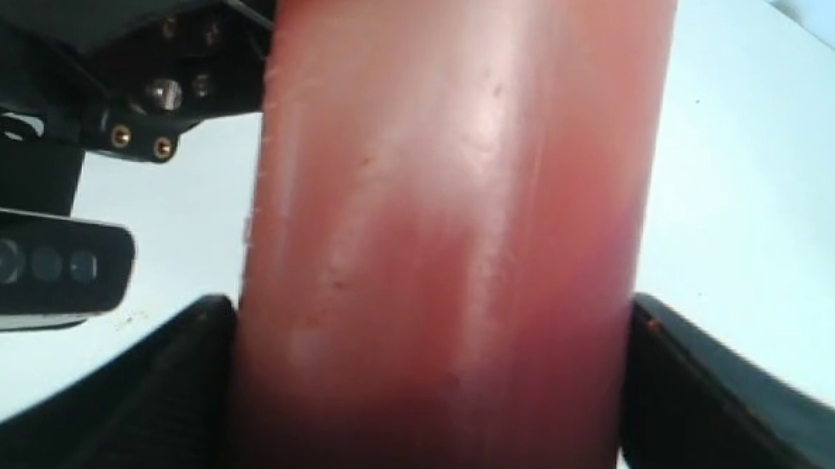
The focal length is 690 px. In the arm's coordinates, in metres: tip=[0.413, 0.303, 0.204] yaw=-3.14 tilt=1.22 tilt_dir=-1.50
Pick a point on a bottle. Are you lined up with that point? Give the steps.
Bottle: pixel (457, 154)
Going straight down, the gripper lands at: (422, 382)
Offset right in the picture ≈ 0.012 m
Offset up in the picture ≈ 0.003 m
Picture right, in the arm's axes = (cos(yaw), sin(yaw)) = (cos(-3.14), sin(-3.14)) = (-1.000, -0.002)
Picture up, in the arm's axes = (-sin(yaw), cos(yaw)) = (0.002, -1.000)
Move = offset right × picture right + offset up × picture up = 0.012 × (-1.000, -0.002) + 0.003 × (0.002, -1.000) = (-0.012, -0.003) m
Target = tip + move = (0.413, 0.303) + (-0.012, -0.003) = (0.401, 0.300) m
Distance to move = √((-0.012)² + (-0.003)²) = 0.012 m
Lined up (within 0.02 m)? 0.012 < 0.02, so yes
